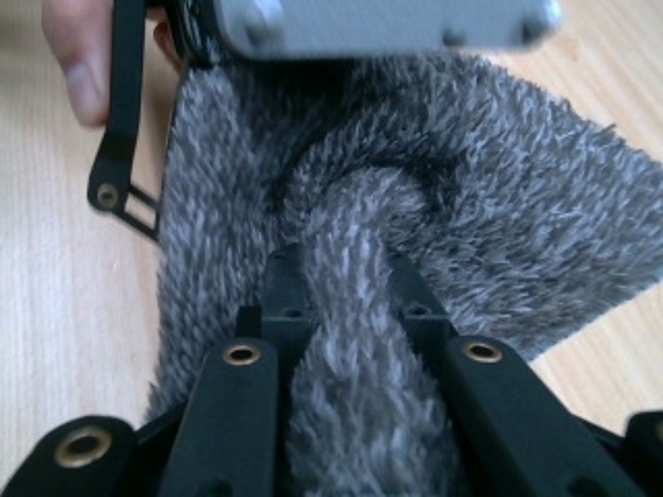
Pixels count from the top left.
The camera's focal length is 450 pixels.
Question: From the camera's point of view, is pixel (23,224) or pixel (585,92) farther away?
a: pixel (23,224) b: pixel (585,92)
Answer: b: pixel (585,92)

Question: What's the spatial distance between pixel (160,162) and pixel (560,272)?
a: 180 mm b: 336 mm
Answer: a: 180 mm

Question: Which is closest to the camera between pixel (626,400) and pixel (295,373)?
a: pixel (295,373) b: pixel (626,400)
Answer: a: pixel (295,373)

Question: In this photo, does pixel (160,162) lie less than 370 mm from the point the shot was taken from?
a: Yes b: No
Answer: a: Yes

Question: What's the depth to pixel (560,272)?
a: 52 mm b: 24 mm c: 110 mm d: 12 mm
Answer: c: 110 mm

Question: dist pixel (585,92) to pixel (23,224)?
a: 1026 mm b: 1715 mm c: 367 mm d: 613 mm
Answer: c: 367 mm

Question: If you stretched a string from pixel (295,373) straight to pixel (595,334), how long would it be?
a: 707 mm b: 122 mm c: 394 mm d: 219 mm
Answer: d: 219 mm

